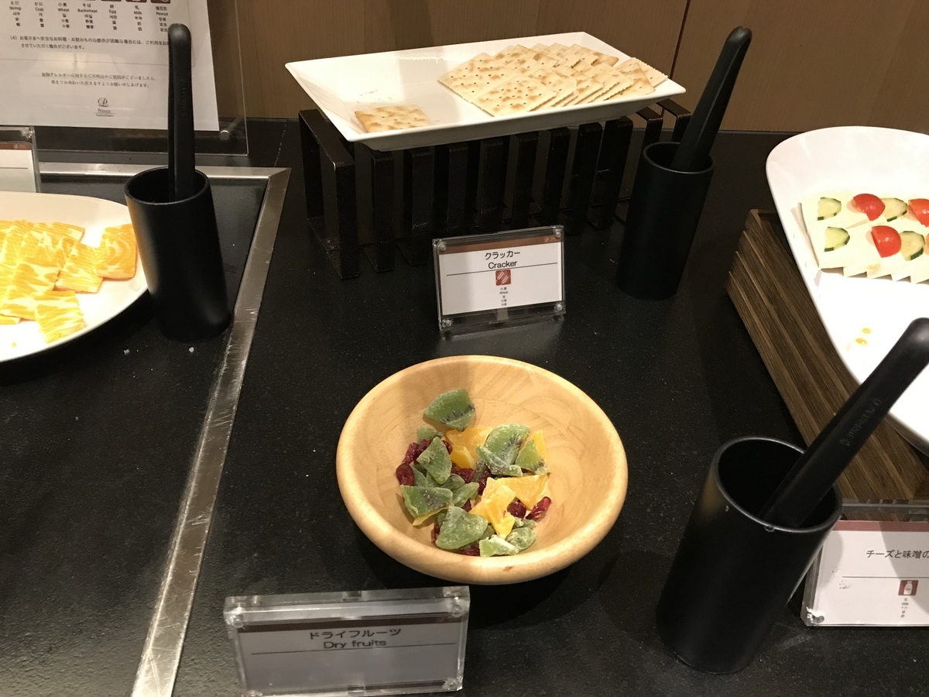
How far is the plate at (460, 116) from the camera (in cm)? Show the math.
Edge pixels: (329, 121), (676, 83)
Actual span: about 28.0 cm
Span in pixels = sqrt((676 - 329)^2 + (121 - 83)^2) = 349 px
Focal length: about 750 px
Depth = focal length * actual span / span in pixels = 750 * 28.0 / 349 = 60.2 cm
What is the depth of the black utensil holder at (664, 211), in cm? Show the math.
Edge pixels: (677, 143), (641, 298)
Actual span: about 12.1 cm
Span in pixels = sqrt((677 - 641)^2 + (298 - 143)^2) = 159 px
Depth = focal length * actual span / span in pixels = 750 * 12.1 / 159 = 57.1 cm
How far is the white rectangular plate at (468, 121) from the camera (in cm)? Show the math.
Edge pixels: (328, 119), (672, 80)
Actual span: about 27.8 cm
Span in pixels = sqrt((672 - 328)^2 + (119 - 80)^2) = 346 px
Depth = focal length * actual span / span in pixels = 750 * 27.8 / 346 = 60.3 cm
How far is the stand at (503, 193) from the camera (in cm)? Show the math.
Edge pixels: (300, 134), (667, 134)
Actual span: about 31.4 cm
Span in pixels = 667 - 300 = 367 px
Depth = focal length * actual span / span in pixels = 750 * 31.4 / 367 = 64.2 cm
